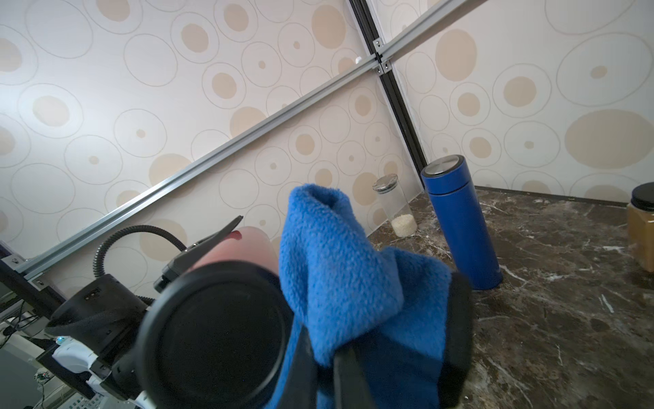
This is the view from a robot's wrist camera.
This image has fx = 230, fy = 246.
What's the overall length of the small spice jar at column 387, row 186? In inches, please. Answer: 7in.
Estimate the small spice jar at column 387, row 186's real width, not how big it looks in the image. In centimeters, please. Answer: 6cm.
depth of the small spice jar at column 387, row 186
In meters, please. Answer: 0.57m.
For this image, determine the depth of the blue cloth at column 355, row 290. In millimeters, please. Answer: 72mm.
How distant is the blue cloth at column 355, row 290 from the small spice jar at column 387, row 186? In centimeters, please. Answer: 52cm.
